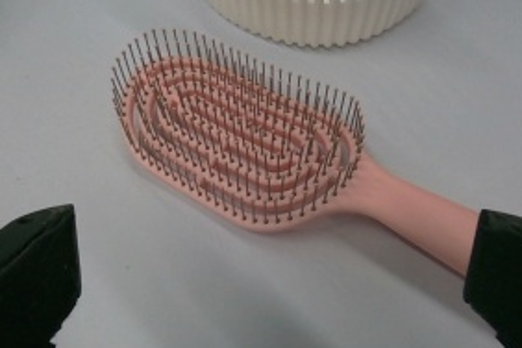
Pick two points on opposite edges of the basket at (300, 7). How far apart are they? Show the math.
Actual span ≈ 11.1 cm
Opposite edges: (215, 7), (415, 7)
Apparent span = 415 - 215 = 200 px
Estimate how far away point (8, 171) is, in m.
0.21
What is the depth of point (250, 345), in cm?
15.2
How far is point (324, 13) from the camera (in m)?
0.20
